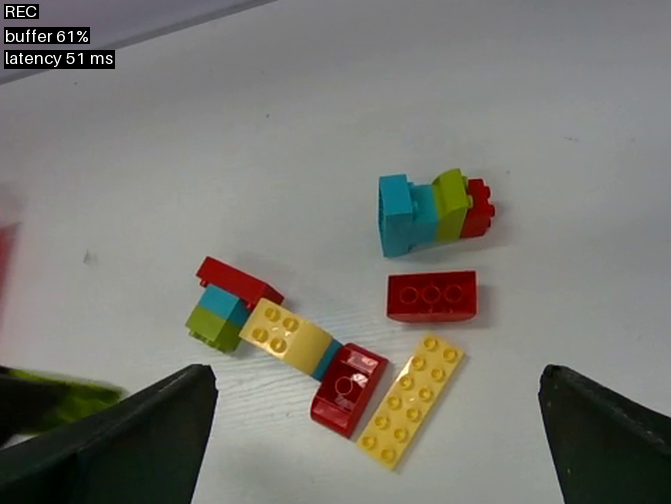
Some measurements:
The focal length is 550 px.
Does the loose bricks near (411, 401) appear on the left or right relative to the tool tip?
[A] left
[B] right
B
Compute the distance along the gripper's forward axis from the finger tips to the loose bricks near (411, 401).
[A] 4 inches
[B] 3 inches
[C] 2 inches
A
